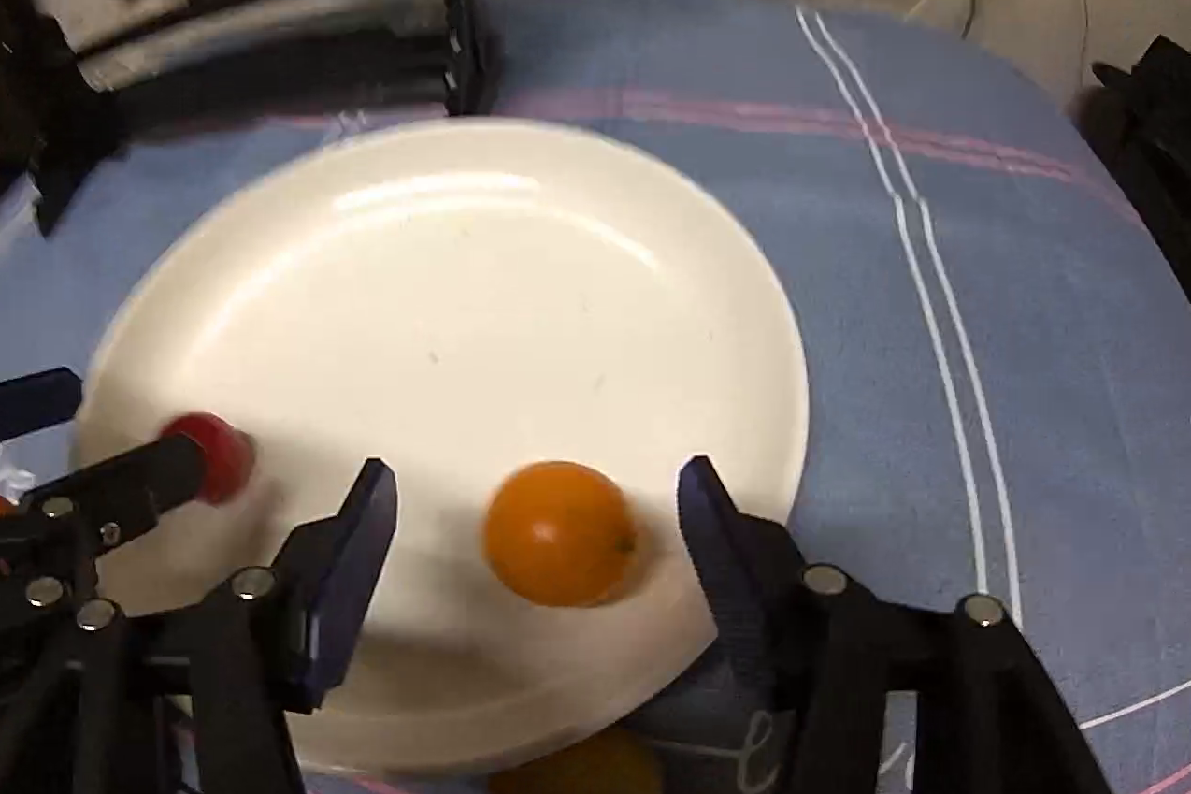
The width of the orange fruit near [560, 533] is 37 mm.
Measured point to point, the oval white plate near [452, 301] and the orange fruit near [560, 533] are 120 mm apart.
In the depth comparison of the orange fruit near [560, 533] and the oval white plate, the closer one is the orange fruit.
